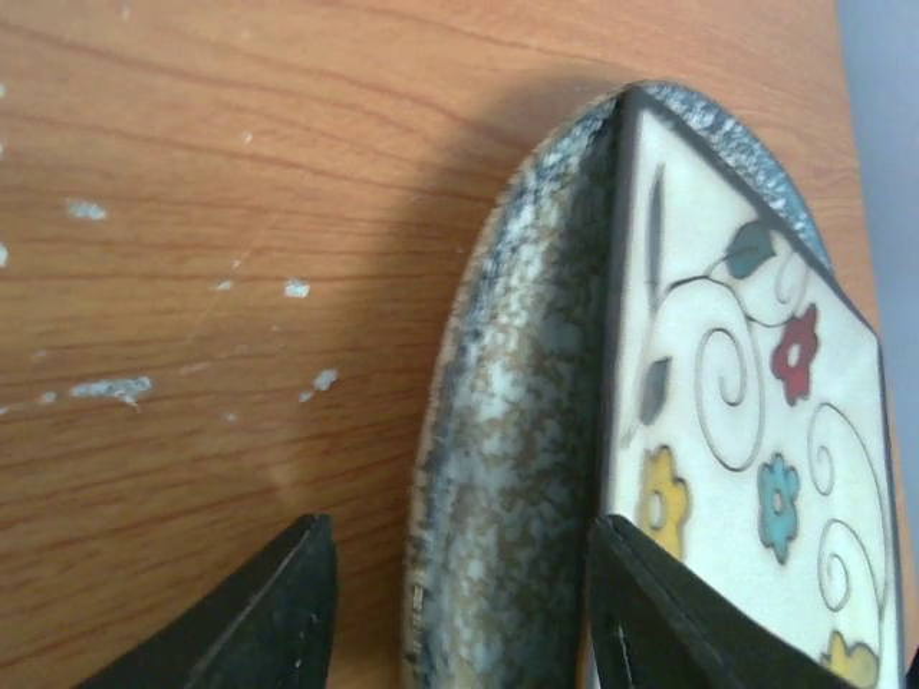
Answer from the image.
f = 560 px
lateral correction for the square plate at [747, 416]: right by 4 in
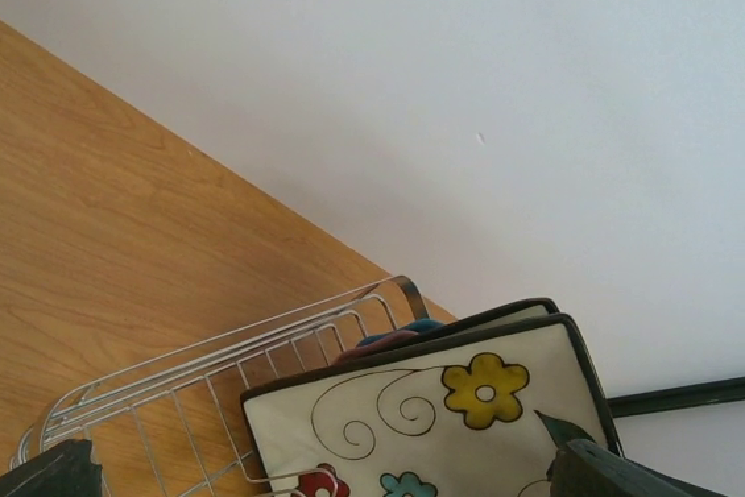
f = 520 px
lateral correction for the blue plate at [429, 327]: right by 3 in
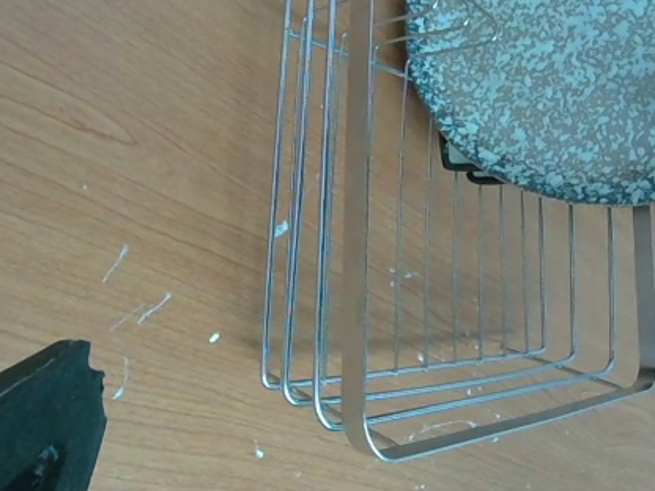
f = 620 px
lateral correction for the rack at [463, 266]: right by 2 in
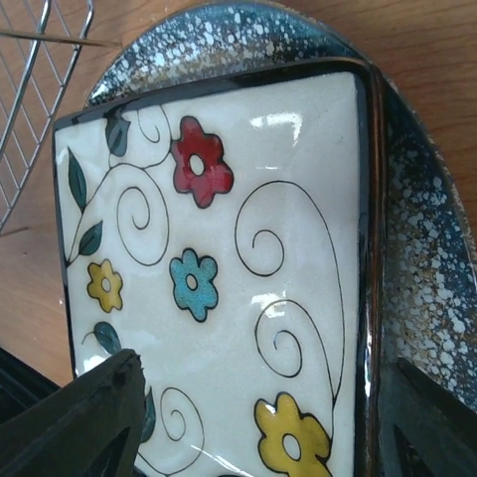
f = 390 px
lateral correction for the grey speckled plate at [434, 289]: right by 2 in
